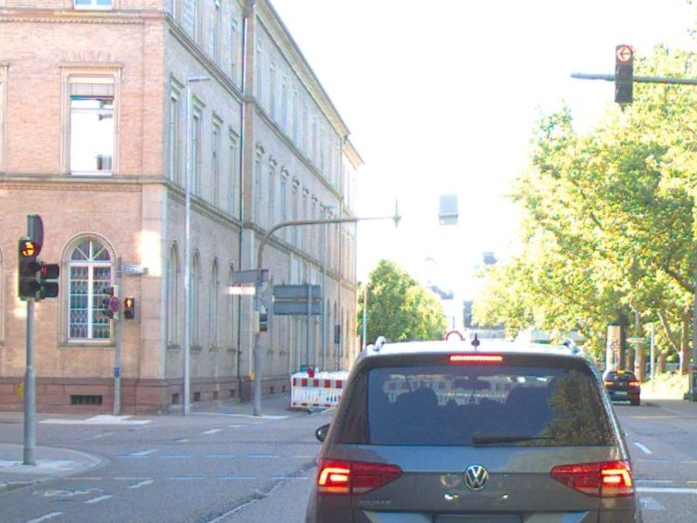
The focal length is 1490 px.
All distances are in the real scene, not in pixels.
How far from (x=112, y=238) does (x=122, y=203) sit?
93 cm

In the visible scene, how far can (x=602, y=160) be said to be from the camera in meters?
67.9

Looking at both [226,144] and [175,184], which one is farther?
[226,144]

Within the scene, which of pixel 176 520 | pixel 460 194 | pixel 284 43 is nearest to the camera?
pixel 176 520

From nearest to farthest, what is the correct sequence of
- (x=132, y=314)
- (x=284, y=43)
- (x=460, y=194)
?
(x=132, y=314)
(x=460, y=194)
(x=284, y=43)

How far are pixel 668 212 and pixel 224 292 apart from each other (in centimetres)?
2301

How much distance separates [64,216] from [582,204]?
101 feet

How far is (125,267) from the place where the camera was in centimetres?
4018

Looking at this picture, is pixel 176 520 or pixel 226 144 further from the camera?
pixel 226 144

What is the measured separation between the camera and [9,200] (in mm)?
40960

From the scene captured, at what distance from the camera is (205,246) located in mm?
46395

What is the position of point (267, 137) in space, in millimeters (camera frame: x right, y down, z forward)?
(-2997, -4391, 56921)

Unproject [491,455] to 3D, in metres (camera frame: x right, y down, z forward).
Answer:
(0.69, 0.90, 7.21)

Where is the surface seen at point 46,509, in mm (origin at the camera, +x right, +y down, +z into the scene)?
(-3197, 2515, 16149)

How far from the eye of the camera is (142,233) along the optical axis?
133ft

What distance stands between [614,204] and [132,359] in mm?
37059

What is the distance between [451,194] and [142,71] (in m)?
9.29

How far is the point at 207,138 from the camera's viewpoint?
46811mm

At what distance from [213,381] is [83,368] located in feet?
23.8

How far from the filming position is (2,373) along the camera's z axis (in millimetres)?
40718

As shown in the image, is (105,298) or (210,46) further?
(210,46)

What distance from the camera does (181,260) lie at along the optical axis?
141 feet

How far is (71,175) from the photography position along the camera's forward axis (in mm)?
40880
